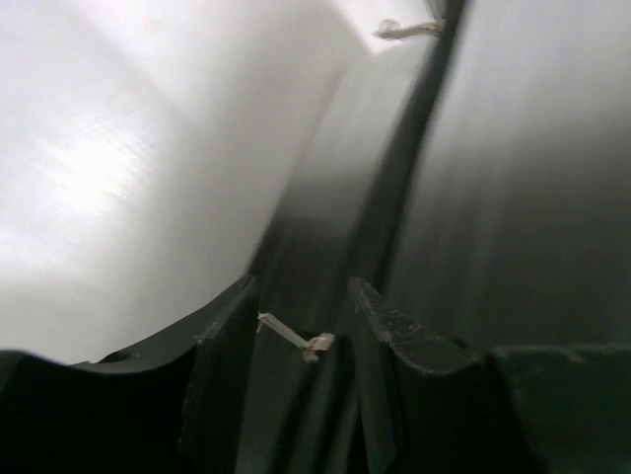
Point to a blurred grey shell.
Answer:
(513, 197)

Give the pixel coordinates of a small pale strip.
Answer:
[296,341]

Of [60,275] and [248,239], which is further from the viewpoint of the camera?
[248,239]

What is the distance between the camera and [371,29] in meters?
0.387

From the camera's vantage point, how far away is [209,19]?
0.846 ft

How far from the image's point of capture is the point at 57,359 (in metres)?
0.202

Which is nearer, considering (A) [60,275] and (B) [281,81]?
(A) [60,275]

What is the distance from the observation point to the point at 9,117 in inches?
7.24

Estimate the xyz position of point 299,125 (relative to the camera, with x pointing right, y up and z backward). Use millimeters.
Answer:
(-16, 97, -321)

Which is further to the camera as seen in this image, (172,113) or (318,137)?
(318,137)

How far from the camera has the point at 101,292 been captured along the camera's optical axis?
0.710 feet

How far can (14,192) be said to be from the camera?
0.611 ft

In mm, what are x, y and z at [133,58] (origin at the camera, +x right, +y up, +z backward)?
(-108, 107, -223)

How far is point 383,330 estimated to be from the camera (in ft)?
0.299

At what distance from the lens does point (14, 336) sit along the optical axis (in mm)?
189

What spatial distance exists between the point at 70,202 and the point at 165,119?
7.5cm

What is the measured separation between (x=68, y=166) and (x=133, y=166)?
3.4 centimetres
